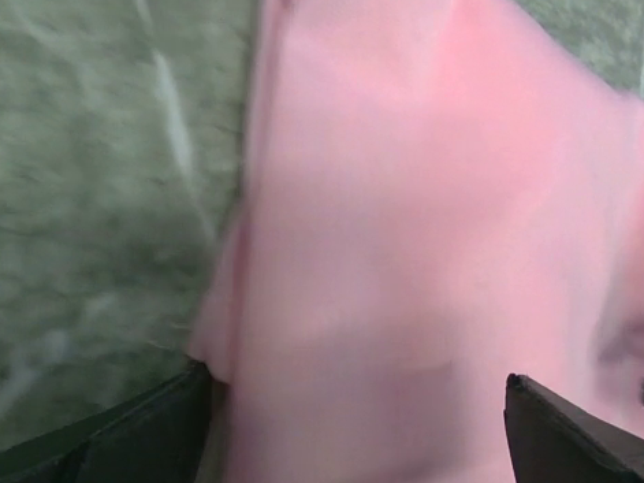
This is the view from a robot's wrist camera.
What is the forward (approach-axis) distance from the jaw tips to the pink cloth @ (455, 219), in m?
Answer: ~0.073 metres
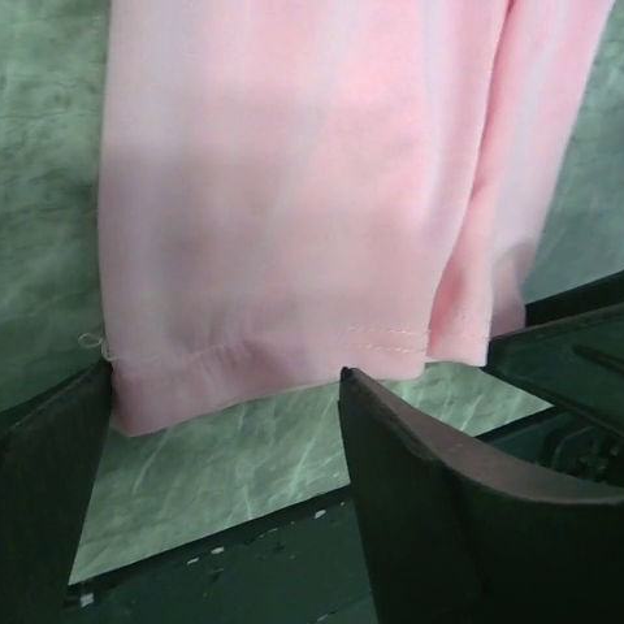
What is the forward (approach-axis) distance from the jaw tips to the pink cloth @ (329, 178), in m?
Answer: ~0.063 metres
